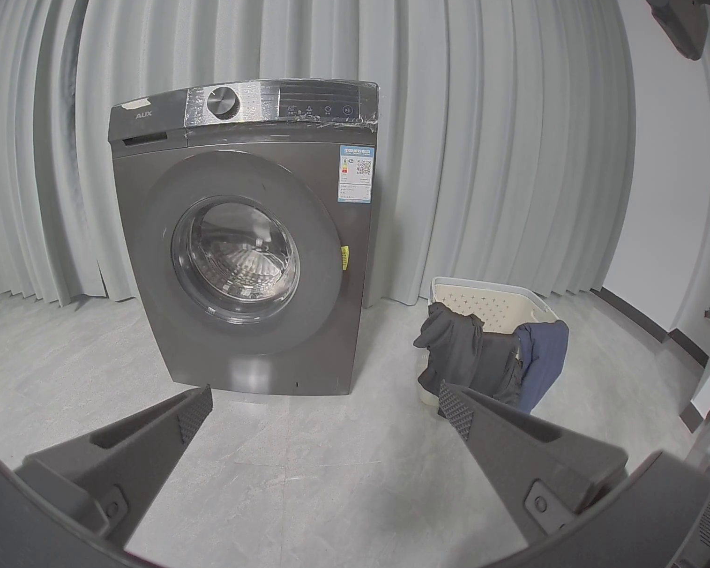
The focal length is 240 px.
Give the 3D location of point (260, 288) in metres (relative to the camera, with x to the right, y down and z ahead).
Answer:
(-0.232, 0.013, 0.578)

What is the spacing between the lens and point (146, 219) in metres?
0.38

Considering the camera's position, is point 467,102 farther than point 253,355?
Yes

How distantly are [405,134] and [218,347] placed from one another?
3.532 feet

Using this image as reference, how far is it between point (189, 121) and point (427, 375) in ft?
2.66

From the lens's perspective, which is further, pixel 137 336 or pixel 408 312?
pixel 408 312

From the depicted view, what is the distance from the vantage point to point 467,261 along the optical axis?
1263 millimetres

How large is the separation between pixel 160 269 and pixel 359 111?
1.768 ft

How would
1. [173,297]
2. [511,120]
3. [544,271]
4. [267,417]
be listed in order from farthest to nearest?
[544,271], [511,120], [267,417], [173,297]

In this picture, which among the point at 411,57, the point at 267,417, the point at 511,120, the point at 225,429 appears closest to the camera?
the point at 225,429

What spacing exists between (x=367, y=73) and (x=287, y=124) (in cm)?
71.8

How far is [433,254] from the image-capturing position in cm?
122.1

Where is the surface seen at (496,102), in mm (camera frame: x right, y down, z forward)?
(697, -827, 899)

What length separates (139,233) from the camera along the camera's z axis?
39.2cm

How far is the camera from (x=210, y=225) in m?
0.49

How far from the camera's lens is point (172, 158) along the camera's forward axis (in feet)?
1.19

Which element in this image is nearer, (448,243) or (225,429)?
(225,429)

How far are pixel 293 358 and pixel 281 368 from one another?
5.2cm

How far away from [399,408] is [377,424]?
9.3cm

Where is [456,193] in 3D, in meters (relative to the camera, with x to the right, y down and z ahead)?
(0.476, -0.408, 1.053)

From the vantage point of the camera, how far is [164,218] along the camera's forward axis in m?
0.40

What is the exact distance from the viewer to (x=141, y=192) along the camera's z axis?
381mm

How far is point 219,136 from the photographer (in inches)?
14.26
